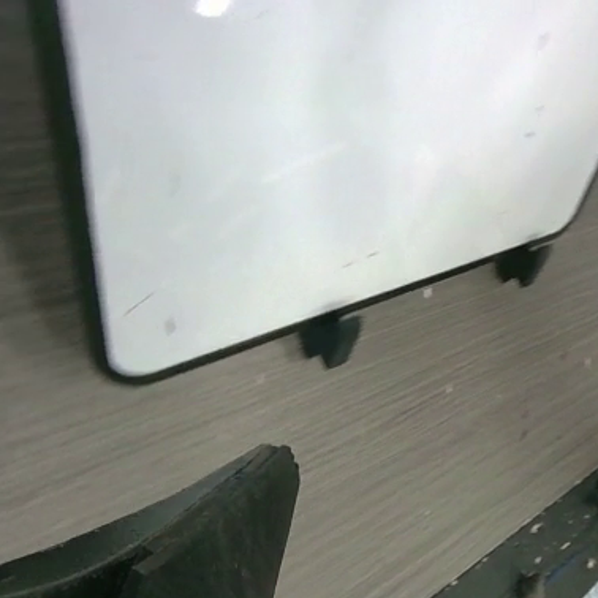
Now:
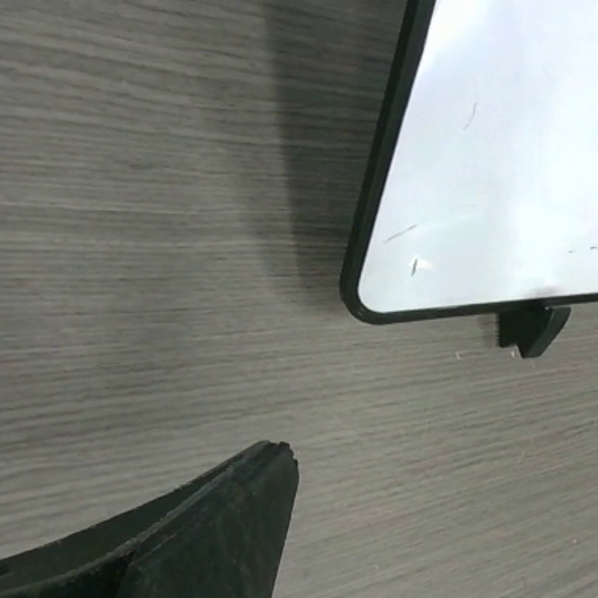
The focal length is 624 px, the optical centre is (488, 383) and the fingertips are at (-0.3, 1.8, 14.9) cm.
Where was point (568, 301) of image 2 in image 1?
[362, 306]
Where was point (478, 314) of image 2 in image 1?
[266, 341]
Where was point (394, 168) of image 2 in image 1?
[107, 254]
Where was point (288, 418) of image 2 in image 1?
[82, 489]
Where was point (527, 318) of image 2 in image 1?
[321, 333]
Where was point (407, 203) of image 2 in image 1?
[135, 278]
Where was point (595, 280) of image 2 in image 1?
[386, 280]
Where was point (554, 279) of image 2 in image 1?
[338, 292]
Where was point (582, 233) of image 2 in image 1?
[354, 246]
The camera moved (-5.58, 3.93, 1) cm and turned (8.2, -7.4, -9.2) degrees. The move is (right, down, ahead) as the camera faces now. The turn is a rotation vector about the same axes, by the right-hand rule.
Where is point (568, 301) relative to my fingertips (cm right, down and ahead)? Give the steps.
Match in image 1: (362, 306)
Lens distortion: small
Without the rotation = (362, 306) rotated by (-8.2, 7.4, 9.2) degrees = (451, 384)
Shift in x = 451 - 568 = -117 px
Pixels from centre = 451 - 488 = -37 px
Depth = (focal length * move right - pixels from centre * move ahead) / shift = (624 * (-5.58) - (-37) * 1) / (-117) = (-3481.92 - (-37)) / (-117) = -3444.92 / (-117) = 29.4 cm
Right of the camera = (x - centre x) * depth / focal length = (568 - 488) * 29.4 / 624 = 3.8 cm
Down from the camera = (y - centre y) * depth / focal length = (301 - 383) * 29.4 / 624 = -3.9 cm
From the fingertips = (right, down, depth) - fingertips = (3.8, -3.9, 29.4) - (-0.3, 1.8, 14.9) = (4.1, -5.7, 14.5) cm
Between the fingers? no
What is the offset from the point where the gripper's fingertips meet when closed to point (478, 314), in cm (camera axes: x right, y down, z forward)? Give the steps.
Match in image 1: (266, 341)
Lens distortion: small
Without the rotation = (266, 341) rotated by (-8.2, 7.4, 9.2) degrees = (356, 403)
Shift in x = 356 - 478 = -122 px
Pixels from centre = 356 - 488 = -132 px
Depth = (focal length * move right - pixels from centre * move ahead) / shift = (624 * (-5.58) - (-132) * 1) / (-122) = (-3481.92 - (-132)) / (-122) = -3349.92 / (-122) = 27.5 cm
Right of the camera = (x - centre x) * depth / focal length = (478 - 488) * 27.5 / 624 = -0.4 cm
Down from the camera = (y - centre y) * depth / focal length = (314 - 383) * 27.5 / 624 = -3.0 cm
From the fingertips = (right, down, depth) - fingertips = (-0.4, -3.0, 27.5) - (-0.3, 1.8, 14.9) = (-0.1, -4.8, 12.6) cm
Between the fingers? no
